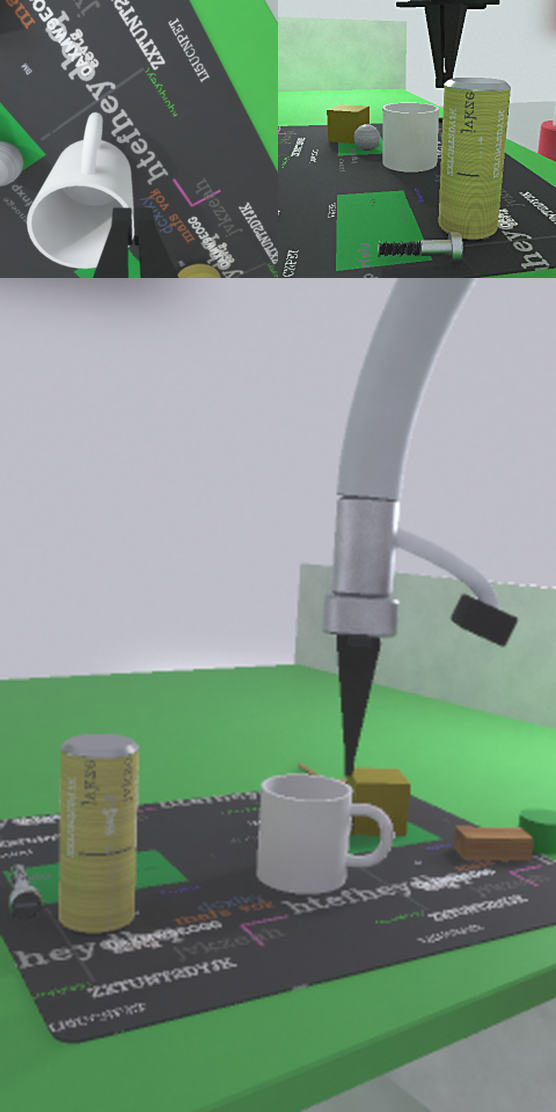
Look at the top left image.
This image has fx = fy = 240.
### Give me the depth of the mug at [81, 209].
9.4 in

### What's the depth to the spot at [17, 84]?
8.0 in

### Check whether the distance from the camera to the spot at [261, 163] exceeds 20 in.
nope

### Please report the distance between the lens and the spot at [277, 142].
9.6 in

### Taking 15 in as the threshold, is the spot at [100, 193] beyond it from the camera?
nope

